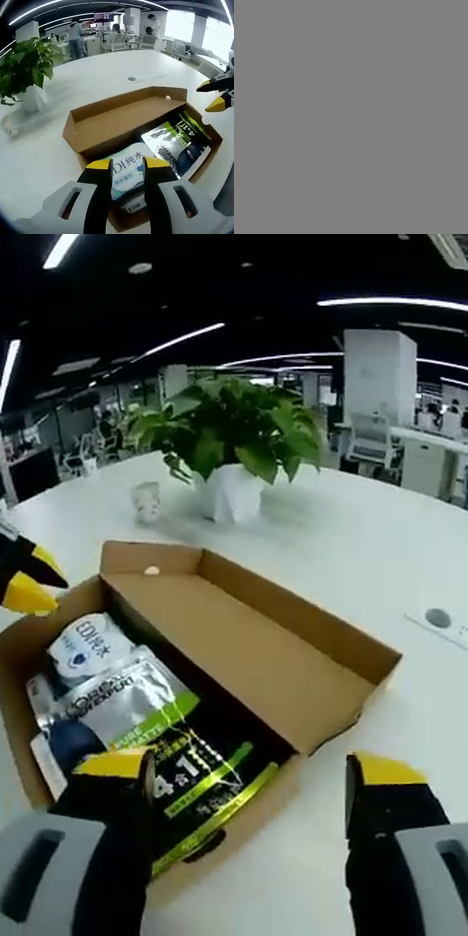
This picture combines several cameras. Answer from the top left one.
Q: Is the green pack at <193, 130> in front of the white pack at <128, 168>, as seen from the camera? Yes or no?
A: No.
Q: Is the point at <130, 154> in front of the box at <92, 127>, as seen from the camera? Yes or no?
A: Yes.
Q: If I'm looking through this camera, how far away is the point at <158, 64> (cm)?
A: Roughly 64.1 cm.
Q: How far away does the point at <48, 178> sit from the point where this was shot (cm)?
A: Roughly 19.6 cm.
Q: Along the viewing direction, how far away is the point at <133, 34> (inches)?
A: Roughly 116.7 in.
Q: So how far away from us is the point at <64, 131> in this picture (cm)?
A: Roughly 15.9 cm.
